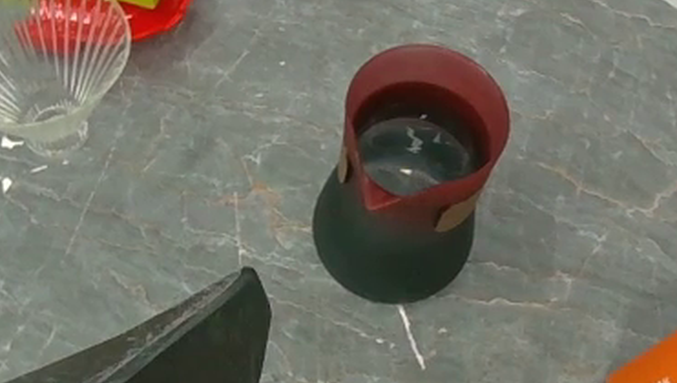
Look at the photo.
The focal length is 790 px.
closer to camera: the spot at pixel (10, 126) or the spot at pixel (429, 0)?
Answer: the spot at pixel (10, 126)
I want to know how far the spot at pixel (374, 161) is from the camera.
Answer: 35.5 centimeters
does the spot at pixel (530, 112) sit closer to the lens than the spot at pixel (232, 352) does
Answer: no
Is the spot at pixel (393, 203) further away from the camera than the spot at pixel (8, 88)?
Answer: no
Say how far the spot at pixel (10, 126) is from the spot at pixel (429, 0).
Answer: 26.3 centimeters
